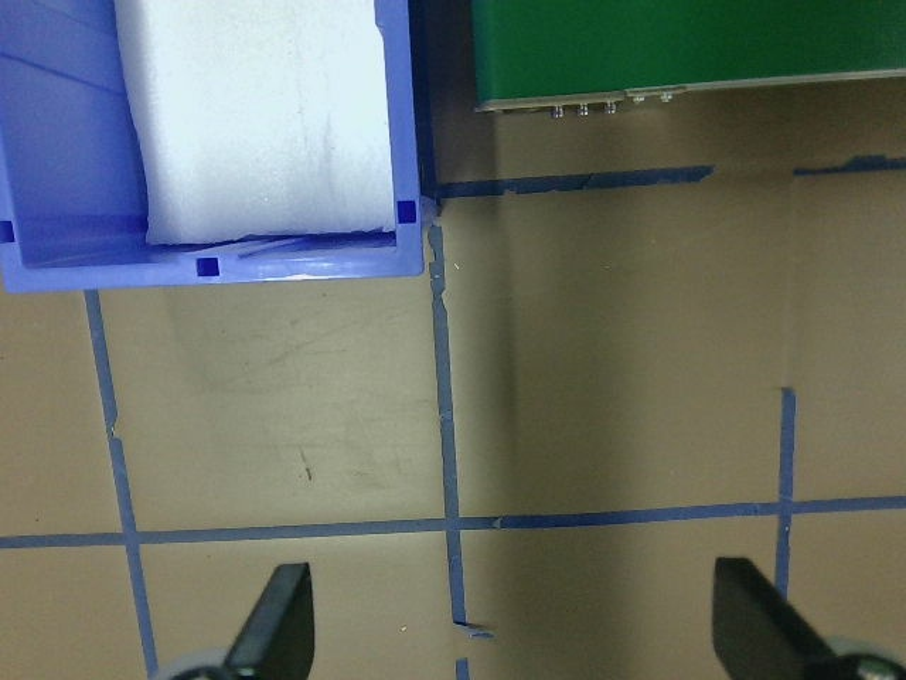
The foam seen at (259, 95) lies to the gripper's left.
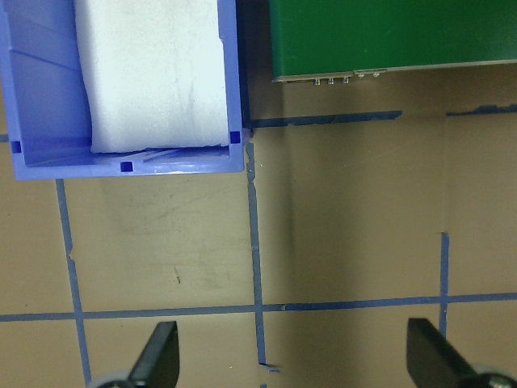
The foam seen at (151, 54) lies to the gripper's left.
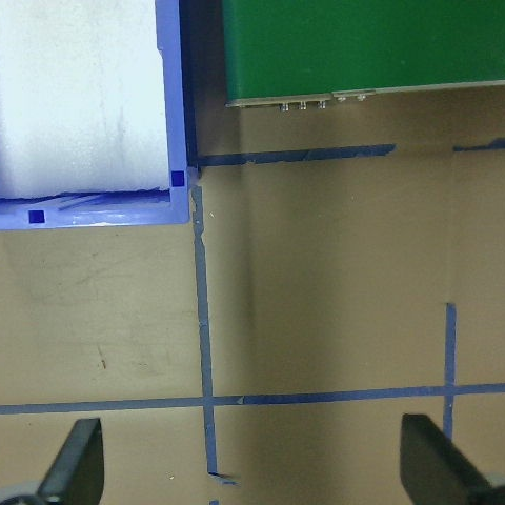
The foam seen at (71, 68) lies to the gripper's left.
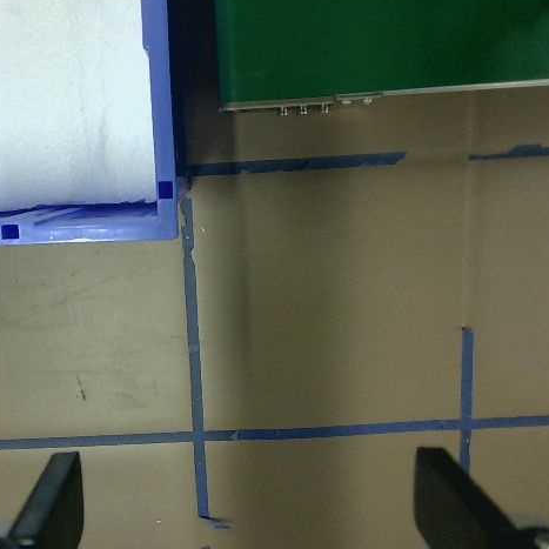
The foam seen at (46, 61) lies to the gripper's left.
